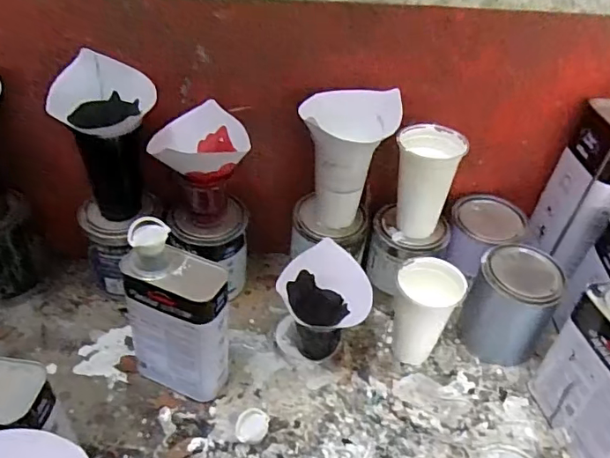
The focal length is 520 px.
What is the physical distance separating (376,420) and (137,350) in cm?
30.5

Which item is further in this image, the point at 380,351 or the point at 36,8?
the point at 380,351

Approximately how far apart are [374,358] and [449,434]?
135 mm

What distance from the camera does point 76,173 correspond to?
0.750 m

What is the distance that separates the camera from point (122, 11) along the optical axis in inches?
23.26

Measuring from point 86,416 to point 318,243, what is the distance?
348 millimetres

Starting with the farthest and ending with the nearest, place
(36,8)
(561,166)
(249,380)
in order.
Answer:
(561,166) > (249,380) > (36,8)

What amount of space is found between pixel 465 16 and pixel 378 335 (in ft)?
1.414

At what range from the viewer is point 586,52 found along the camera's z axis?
2.142ft

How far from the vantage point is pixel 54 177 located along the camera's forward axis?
721 mm

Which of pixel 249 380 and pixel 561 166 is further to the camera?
pixel 561 166

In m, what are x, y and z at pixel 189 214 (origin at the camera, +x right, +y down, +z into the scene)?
(-0.150, -0.019, 0.677)

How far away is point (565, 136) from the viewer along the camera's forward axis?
74.2 centimetres

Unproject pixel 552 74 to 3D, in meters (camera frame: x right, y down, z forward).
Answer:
(0.318, -0.199, 0.673)

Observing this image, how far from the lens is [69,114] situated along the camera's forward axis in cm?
60.0

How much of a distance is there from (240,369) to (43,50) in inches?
18.04

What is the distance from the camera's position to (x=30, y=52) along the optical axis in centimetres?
61.6

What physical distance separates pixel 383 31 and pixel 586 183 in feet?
1.104

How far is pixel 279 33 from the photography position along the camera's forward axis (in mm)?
618

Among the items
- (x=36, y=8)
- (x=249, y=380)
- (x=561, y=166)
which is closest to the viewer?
(x=36, y=8)

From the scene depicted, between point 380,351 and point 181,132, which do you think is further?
point 380,351

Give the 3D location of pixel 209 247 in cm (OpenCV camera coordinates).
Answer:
(-12.8, 2.4, 70.2)

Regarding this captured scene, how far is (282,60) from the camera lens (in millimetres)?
642
